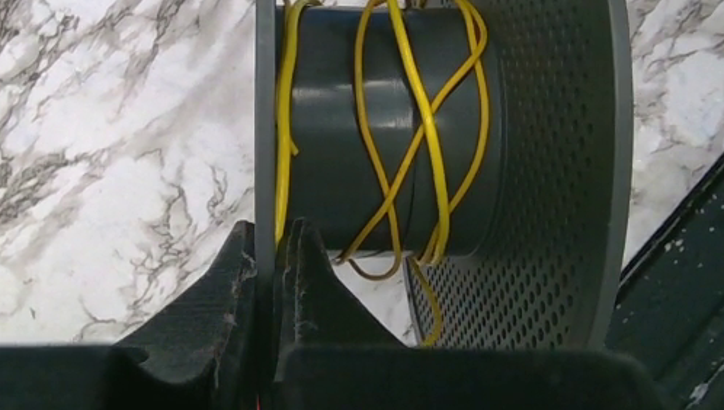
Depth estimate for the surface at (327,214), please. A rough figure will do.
17 centimeters
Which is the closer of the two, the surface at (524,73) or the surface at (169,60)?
the surface at (524,73)
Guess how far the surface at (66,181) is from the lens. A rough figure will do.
38 centimeters
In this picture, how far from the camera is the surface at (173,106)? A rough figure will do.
38 centimeters
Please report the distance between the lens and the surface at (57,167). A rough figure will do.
38 centimeters
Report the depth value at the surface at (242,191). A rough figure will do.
38 centimeters
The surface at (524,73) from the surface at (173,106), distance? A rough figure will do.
28 centimeters
